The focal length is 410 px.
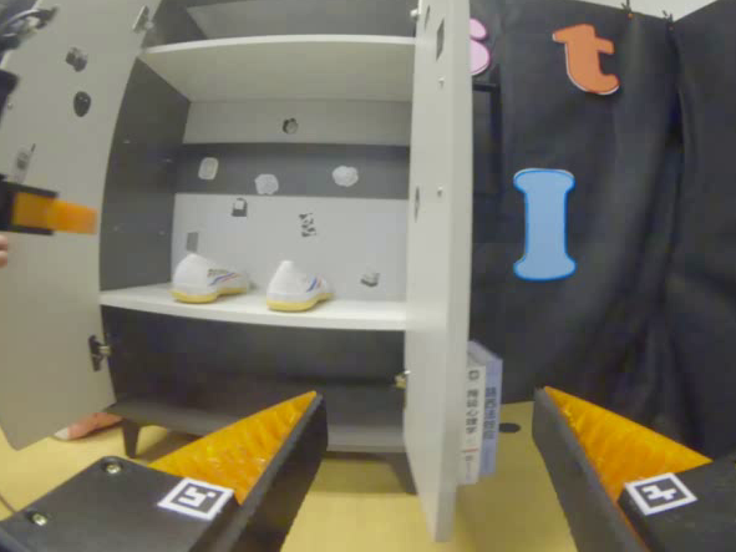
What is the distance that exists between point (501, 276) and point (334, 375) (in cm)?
47.5

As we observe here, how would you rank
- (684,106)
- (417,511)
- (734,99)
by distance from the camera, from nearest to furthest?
(417,511) → (734,99) → (684,106)

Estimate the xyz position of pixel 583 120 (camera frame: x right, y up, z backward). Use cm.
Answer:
(56.1, 46.0, -86.3)

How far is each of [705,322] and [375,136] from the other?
0.955 metres

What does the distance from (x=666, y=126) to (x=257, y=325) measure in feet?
3.882

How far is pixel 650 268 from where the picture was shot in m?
0.883

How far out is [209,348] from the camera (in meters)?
0.764

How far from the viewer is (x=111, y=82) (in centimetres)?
43.3

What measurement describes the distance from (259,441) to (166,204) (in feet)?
2.441

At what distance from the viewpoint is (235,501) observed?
0.080 metres

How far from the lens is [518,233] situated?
90.7 centimetres

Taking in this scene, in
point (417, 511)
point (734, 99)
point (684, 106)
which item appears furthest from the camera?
point (684, 106)

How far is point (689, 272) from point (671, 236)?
13.1 cm

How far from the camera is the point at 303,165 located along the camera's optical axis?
29.59 inches

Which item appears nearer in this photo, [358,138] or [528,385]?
[358,138]

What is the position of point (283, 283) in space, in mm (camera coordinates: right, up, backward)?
(-113, -13, -522)

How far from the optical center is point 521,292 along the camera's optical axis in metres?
0.923

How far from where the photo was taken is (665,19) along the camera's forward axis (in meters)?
0.756

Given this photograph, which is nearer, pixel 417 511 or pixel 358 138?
pixel 417 511

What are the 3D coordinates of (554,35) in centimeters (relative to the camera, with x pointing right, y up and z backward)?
(50.8, 76.5, -83.8)

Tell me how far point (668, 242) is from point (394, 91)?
85.6 centimetres

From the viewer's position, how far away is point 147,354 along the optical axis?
648 mm

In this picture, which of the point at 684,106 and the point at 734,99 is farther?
the point at 684,106
